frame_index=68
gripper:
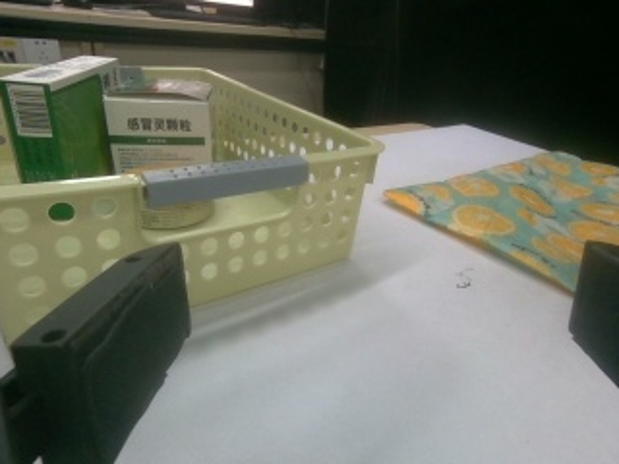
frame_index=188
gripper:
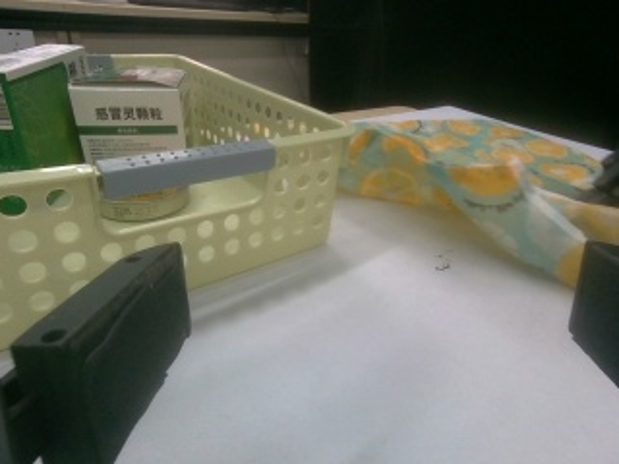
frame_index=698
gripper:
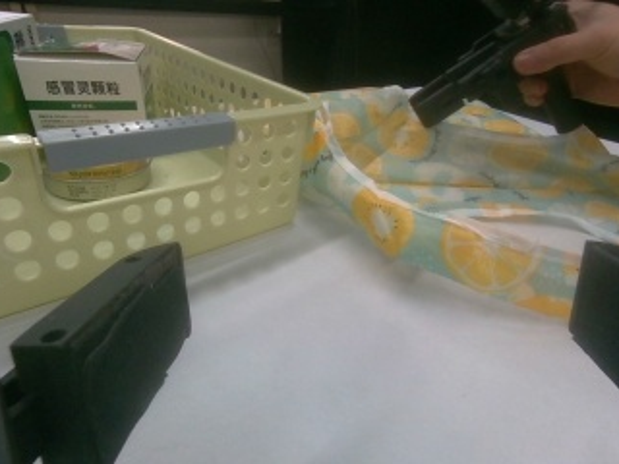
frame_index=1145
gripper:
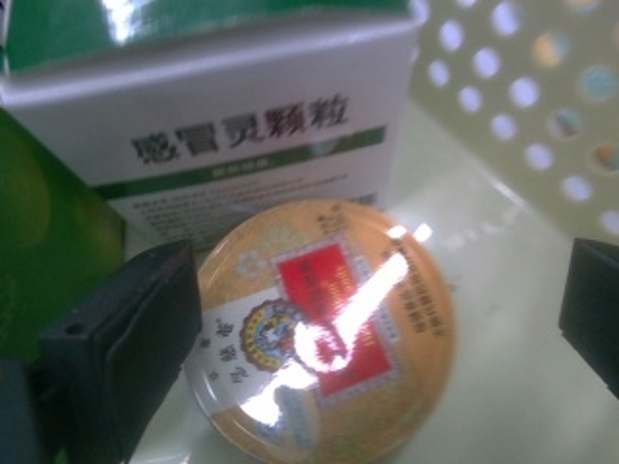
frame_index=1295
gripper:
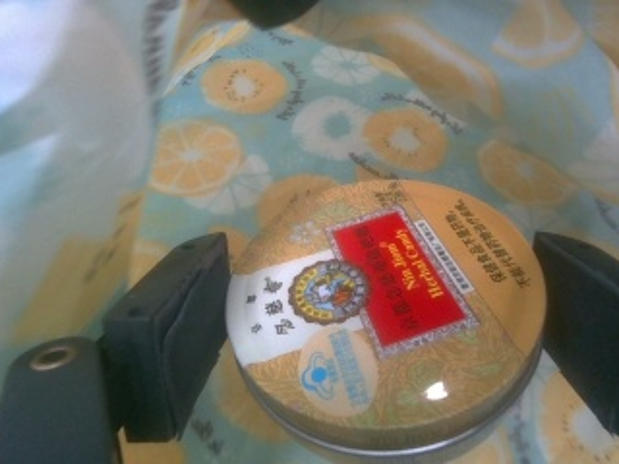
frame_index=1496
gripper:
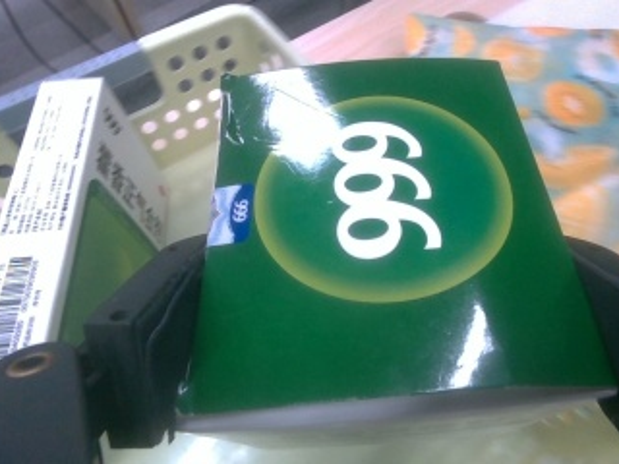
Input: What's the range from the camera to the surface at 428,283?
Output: 0.071 metres.
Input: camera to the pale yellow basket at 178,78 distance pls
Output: 0.246 metres.
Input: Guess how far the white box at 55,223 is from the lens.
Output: 0.165 metres.
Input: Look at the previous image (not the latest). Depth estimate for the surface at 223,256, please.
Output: 0.091 metres.
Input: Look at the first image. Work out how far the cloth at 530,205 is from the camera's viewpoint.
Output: 0.387 metres.
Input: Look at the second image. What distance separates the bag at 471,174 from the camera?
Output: 0.267 metres.
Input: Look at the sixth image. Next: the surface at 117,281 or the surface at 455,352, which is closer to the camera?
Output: The surface at 455,352.
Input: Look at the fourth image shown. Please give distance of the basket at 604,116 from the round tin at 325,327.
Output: 0.091 metres.
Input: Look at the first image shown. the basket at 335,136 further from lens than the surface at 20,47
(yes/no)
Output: No.
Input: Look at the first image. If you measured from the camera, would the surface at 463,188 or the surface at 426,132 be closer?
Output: The surface at 463,188.
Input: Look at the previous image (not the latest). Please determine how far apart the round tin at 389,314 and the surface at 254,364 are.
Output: 0.026 metres.
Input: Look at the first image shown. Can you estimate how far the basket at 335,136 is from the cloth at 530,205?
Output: 0.221 metres.
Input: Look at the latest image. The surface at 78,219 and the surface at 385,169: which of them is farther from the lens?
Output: The surface at 78,219.
